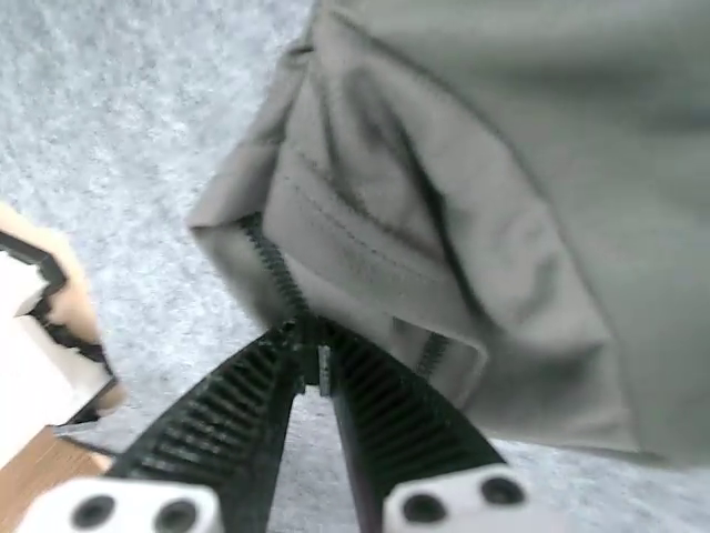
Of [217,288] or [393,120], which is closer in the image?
[393,120]

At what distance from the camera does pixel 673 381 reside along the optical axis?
0.114m

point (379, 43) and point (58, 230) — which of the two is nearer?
point (379, 43)

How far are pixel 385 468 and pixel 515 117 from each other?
0.069 metres

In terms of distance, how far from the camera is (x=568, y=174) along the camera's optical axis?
10.2cm

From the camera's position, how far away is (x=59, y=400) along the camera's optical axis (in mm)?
200

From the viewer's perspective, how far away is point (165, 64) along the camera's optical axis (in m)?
0.131

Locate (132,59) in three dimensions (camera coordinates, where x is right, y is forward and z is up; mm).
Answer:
(-57, 134, 53)

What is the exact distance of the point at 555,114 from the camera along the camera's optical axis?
0.319ft

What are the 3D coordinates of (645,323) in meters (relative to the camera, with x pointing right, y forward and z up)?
(0.064, 0.110, -0.014)

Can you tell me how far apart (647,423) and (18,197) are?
20.9 centimetres

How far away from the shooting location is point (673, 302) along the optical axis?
0.108 m

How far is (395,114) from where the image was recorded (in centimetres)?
10.2

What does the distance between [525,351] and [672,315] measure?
3.2cm

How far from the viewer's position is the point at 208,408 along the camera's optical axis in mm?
97

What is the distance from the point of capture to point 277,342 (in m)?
0.120

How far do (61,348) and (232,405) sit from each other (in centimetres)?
15.1

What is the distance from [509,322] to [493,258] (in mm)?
18

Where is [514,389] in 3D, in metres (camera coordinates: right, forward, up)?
(0.042, 0.129, -0.033)

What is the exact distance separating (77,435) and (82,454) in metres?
0.022

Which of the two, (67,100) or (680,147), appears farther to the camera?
(67,100)

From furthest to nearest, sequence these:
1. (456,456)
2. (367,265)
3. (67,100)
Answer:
(67,100) → (367,265) → (456,456)

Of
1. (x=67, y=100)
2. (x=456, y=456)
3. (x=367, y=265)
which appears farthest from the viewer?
(x=67, y=100)
